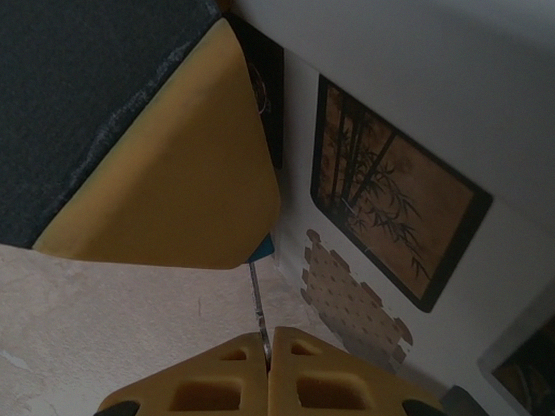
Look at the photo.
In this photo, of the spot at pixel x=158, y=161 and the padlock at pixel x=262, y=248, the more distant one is the padlock at pixel x=262, y=248.
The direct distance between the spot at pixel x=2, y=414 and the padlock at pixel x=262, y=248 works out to 0.164m.
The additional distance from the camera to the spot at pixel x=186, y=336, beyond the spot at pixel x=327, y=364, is 0.099m.
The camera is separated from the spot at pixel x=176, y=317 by 0.179m.
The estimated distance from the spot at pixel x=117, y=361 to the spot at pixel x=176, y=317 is 0.030m.
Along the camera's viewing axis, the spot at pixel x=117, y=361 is 0.176m out.
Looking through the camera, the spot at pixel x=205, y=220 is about 0.065m away.
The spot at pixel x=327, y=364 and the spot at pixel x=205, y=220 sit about 0.035m from each other.
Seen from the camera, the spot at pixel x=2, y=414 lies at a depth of 0.174m.
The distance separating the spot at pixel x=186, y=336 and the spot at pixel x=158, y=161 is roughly 0.138m.
